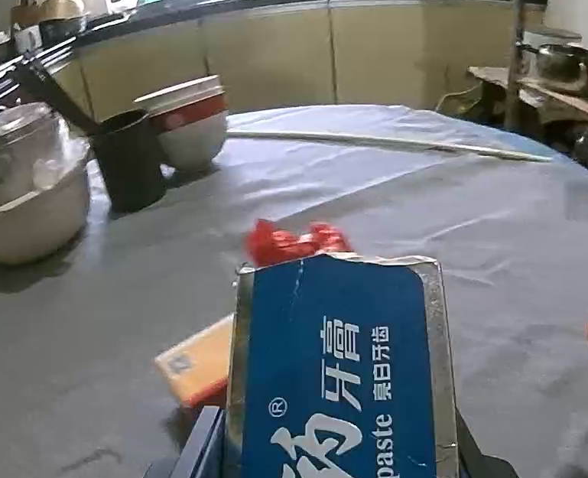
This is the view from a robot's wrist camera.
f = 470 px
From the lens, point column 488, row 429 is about 244 millimetres away.
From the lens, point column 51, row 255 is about 479 millimetres away.
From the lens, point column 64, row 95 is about 466 millimetres away.
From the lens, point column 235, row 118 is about 787 millimetres away.
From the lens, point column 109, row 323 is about 366 millimetres away.
